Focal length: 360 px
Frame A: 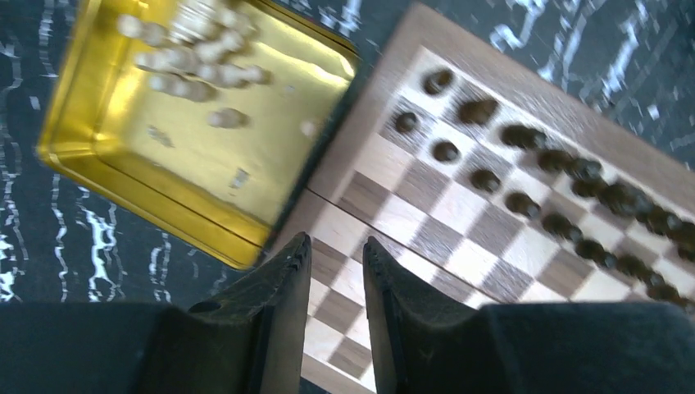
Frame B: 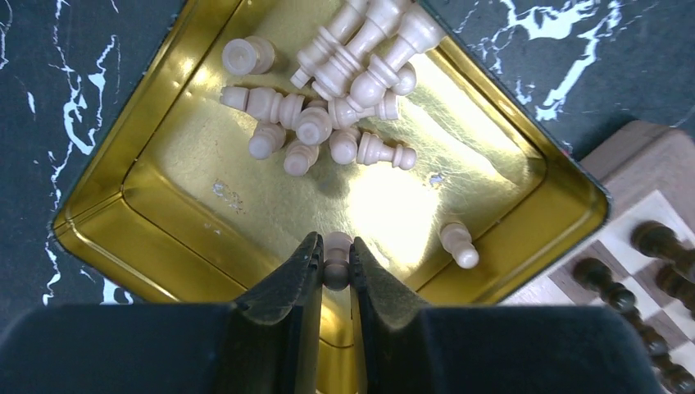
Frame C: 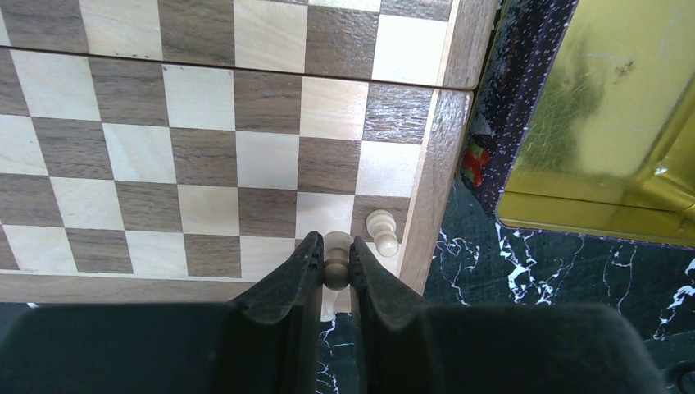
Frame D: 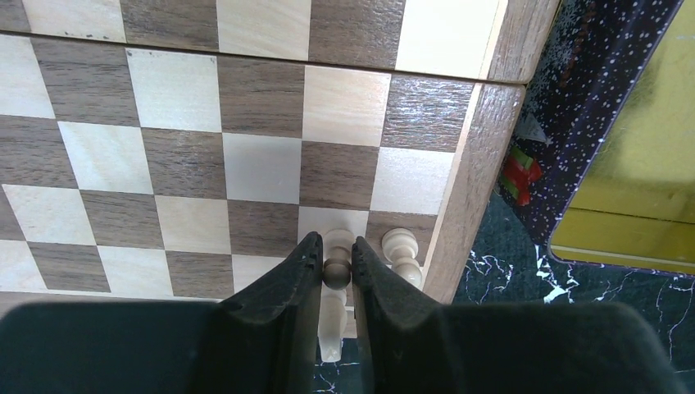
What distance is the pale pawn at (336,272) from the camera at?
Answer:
The pale pawn at (336,272) sits about 13.0 cm away.
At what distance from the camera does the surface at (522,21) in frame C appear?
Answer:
Around 15.6 cm.
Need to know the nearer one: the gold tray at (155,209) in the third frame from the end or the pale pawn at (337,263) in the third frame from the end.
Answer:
The pale pawn is closer.
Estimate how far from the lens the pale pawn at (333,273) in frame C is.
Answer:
I'd estimate 12.7 cm.
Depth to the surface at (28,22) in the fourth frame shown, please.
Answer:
It's roughly 11.5 cm from the lens.
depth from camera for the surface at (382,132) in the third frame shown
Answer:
It's about 17.5 cm away.
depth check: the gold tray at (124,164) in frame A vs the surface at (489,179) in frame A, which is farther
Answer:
The gold tray at (124,164) in frame A is further.
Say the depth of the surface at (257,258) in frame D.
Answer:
I'd say 16.7 cm.
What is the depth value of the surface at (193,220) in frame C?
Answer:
19.0 cm from the camera.
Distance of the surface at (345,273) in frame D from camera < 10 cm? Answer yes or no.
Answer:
no
